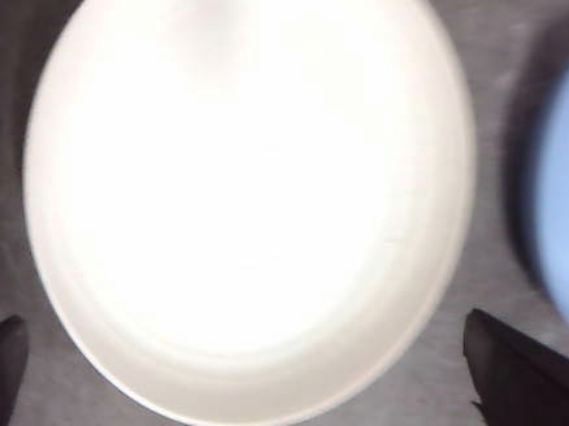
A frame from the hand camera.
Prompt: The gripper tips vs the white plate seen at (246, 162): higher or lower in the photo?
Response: lower

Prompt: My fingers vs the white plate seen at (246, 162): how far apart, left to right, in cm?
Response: left 0.2 cm

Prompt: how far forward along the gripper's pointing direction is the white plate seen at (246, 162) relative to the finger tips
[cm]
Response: ~13.8 cm

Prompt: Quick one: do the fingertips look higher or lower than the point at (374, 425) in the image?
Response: higher

